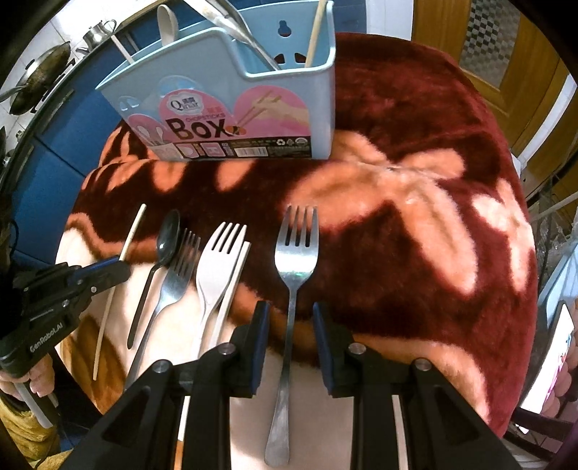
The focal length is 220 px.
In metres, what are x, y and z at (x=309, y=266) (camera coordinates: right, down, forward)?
(0.011, 0.009, 0.122)

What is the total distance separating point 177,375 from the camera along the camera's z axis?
0.202ft

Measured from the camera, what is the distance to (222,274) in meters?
0.13

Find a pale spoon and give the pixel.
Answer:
(166, 24)

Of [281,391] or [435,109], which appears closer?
[281,391]

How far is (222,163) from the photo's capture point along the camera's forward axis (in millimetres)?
169

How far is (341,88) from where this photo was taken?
0.572 feet

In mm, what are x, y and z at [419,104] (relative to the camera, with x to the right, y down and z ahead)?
(126, -142, 153)

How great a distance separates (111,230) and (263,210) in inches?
6.77

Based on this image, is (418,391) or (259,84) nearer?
(418,391)

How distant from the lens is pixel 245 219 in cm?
14.6

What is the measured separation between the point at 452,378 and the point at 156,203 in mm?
261

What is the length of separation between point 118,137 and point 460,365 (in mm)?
487

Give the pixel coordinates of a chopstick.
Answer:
(314,34)

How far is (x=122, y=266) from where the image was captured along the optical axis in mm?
146

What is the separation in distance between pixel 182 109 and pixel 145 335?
0.554ft

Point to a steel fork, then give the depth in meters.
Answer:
[294,274], 0.122 meters

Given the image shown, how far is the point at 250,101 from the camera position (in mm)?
111

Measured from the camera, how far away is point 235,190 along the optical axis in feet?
0.51
